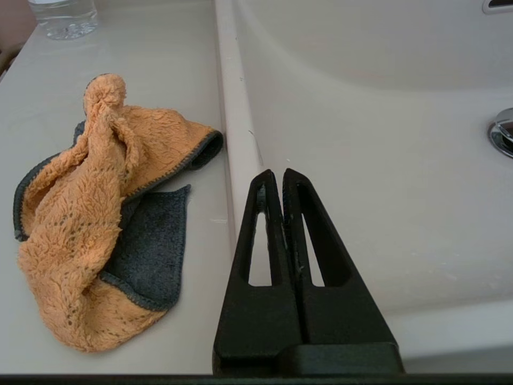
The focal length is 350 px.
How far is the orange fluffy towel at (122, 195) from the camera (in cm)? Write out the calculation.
Real size: about 15.2 cm
Edges: (49, 328), (171, 110)
Size in the image = sqrt((171 - 49)^2 + (328 - 110)^2) = 250 px
Distance = focal length * real size / size in the image = 350 * 15.2 / 250 = 21.3 cm
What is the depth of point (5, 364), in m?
0.176
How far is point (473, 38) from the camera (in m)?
0.403
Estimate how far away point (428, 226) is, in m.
0.271
